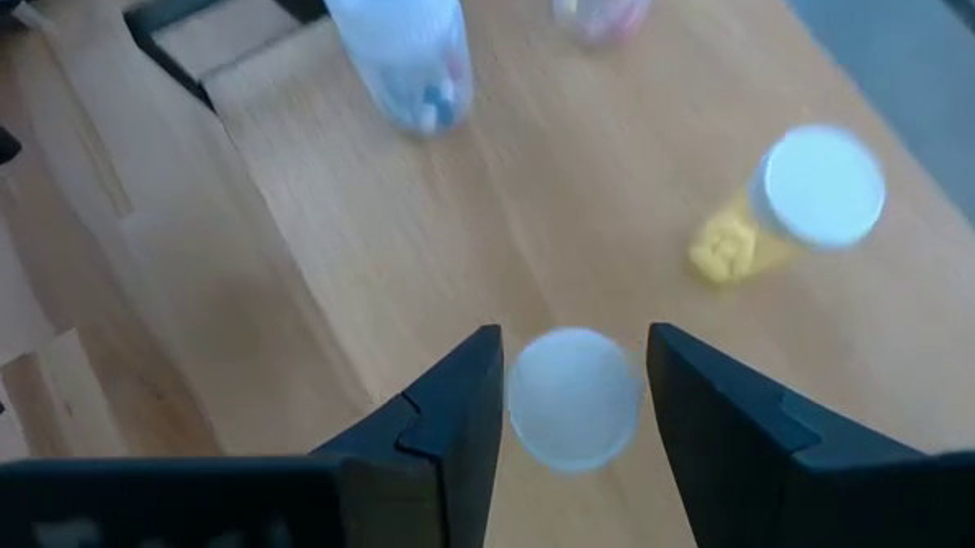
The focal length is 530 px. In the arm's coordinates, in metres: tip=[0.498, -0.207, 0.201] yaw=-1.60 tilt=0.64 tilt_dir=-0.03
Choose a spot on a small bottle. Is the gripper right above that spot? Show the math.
Small bottle: at (571, 399)
Spot straight below the gripper: (586, 344)
Error right in the image ≈ -0.004 m
Error up in the image ≈ -0.011 m
Image right, in the arm's axes = (cos(yaw), sin(yaw)) = (cos(-1.60), sin(-1.60)) = (-0.029, -1.000)
Image up, in the arm's axes = (-sin(yaw), cos(yaw)) = (1.000, -0.029)
Move = error right × image right + error up × image up = -0.004 × (-0.029, -1.000) + (-0.011) × (1.000, -0.029) = (-0.011, 0.004) m
New position = tip + move = (0.498, -0.207) + (-0.011, 0.004) = (0.487, -0.203) m
Length of the move = √((-0.011)² + 0.004²) = 0.012 m
Lined up (within 0.02 m)? 0.012 < 0.02, so yes
